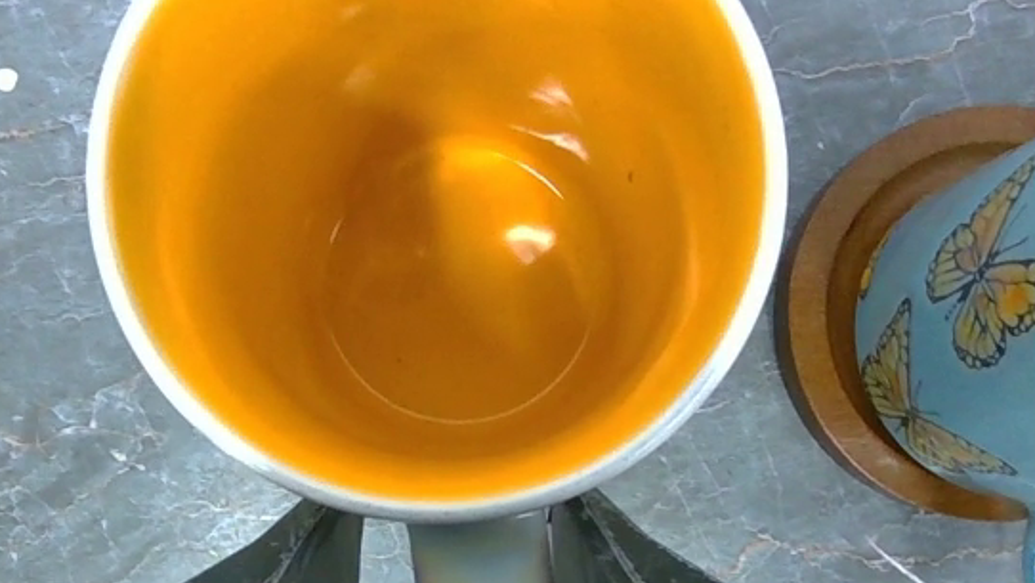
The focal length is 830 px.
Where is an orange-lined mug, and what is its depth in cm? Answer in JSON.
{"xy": [436, 182], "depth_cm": 14.9}
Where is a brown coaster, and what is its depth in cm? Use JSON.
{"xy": [930, 153], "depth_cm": 21.6}
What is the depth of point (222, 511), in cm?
23.1
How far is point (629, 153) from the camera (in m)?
0.13
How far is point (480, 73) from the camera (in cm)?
13.5
